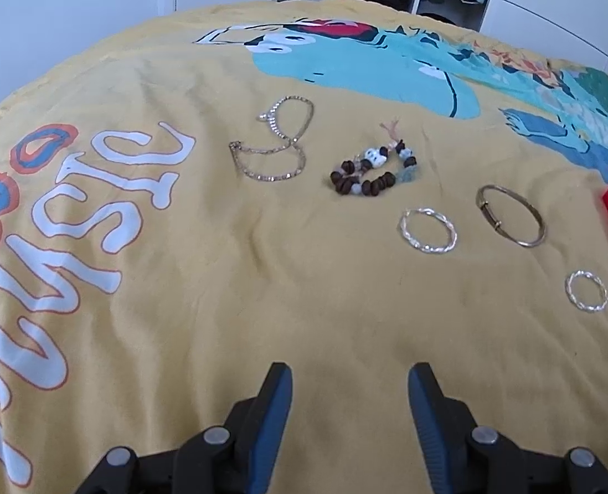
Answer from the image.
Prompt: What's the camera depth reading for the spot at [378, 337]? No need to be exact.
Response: 0.16 m

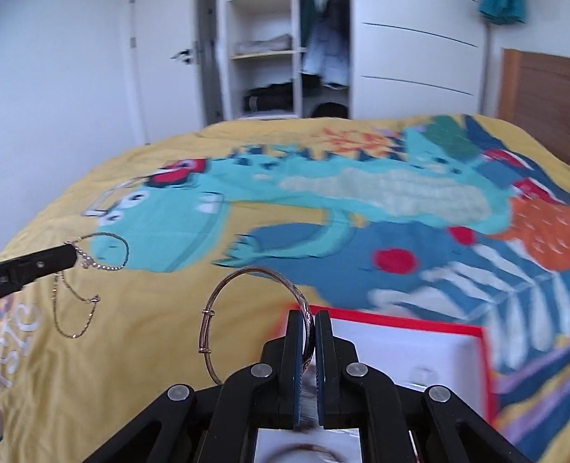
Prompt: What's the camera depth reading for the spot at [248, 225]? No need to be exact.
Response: 0.44 m

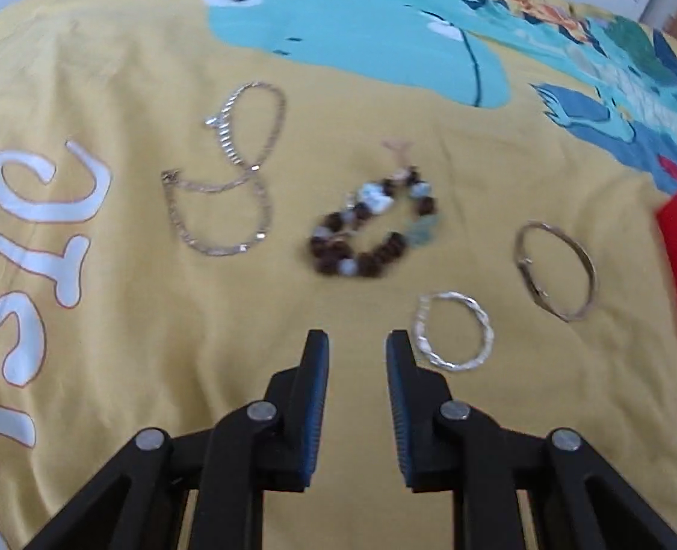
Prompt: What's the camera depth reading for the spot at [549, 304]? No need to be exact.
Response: 0.19 m

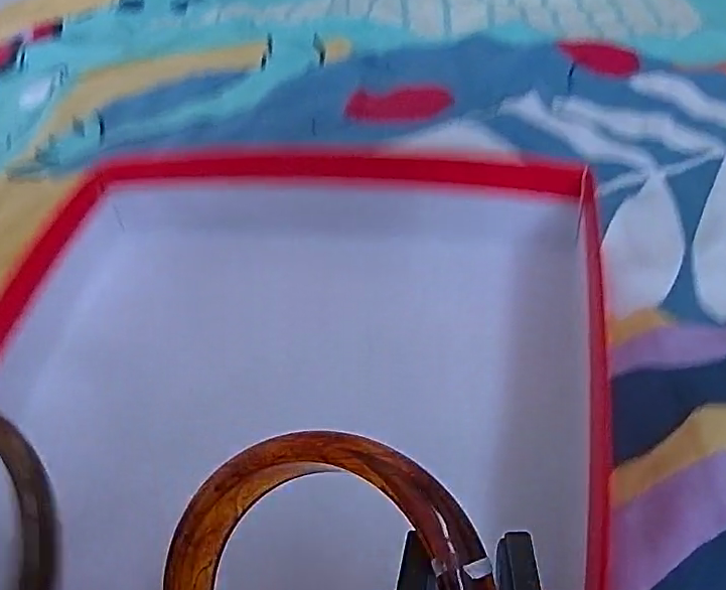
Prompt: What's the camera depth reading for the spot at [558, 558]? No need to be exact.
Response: 0.15 m

